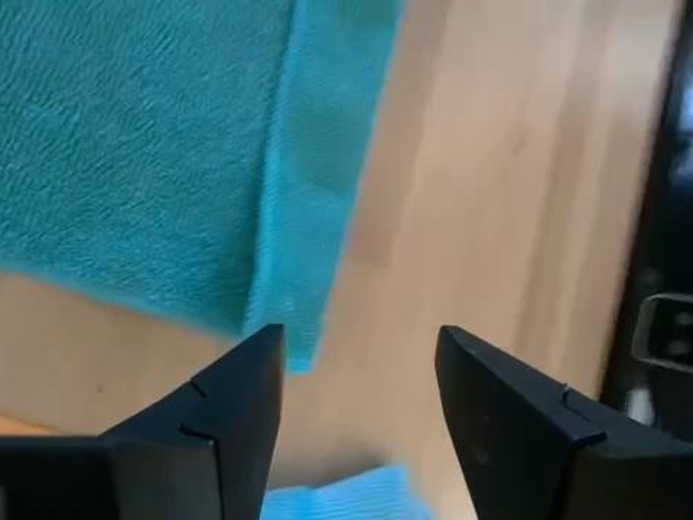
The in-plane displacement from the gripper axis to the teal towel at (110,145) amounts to 8.1 cm left and 3.9 cm up.
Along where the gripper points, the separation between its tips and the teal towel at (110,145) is 6.4 cm.
